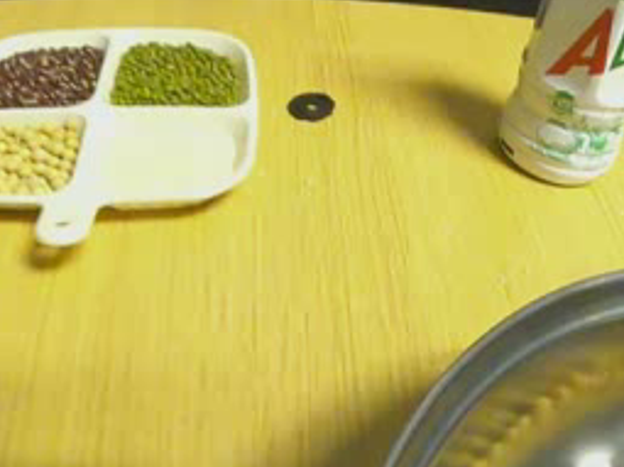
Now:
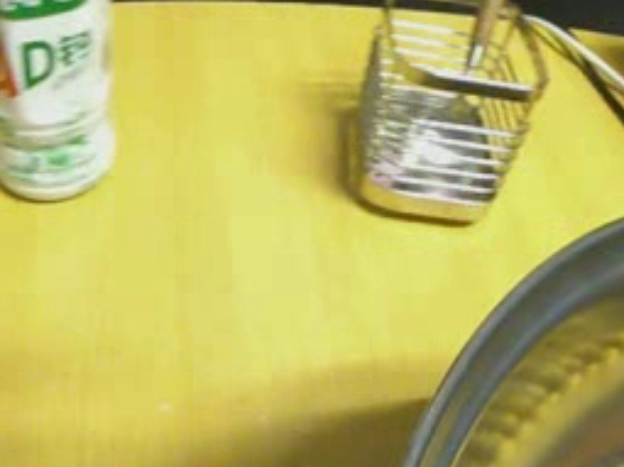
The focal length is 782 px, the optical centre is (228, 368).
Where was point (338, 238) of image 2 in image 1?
out of view
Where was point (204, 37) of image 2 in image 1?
hidden
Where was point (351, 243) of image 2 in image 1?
out of view
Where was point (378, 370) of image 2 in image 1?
out of view
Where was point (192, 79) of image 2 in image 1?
hidden
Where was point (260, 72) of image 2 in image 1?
out of view
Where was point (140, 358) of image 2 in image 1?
out of view
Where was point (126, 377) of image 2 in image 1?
out of view
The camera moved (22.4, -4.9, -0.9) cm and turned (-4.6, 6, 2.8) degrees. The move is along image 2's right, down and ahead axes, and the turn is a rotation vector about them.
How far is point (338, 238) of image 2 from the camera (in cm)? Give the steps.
In image 1: out of view, so can't triangulate
Depth ≈ 38.4 cm
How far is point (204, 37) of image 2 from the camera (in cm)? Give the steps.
In image 1: hidden, so can't triangulate
Depth ≈ 49.0 cm
